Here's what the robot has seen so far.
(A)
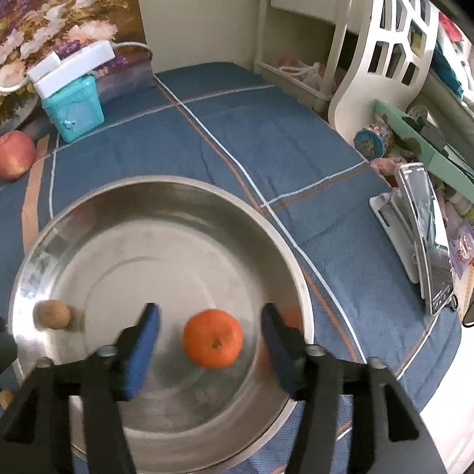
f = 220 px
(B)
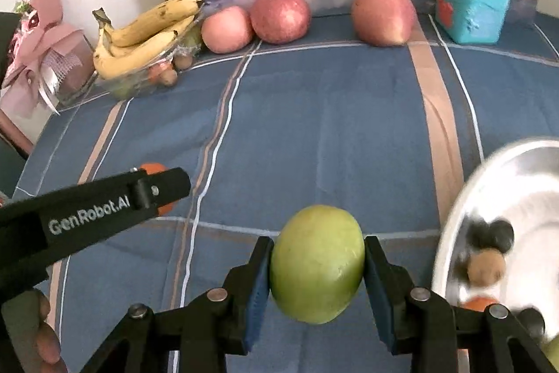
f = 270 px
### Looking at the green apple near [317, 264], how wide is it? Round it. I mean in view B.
approx. 4 cm

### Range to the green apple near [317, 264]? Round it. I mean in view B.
approx. 10 cm

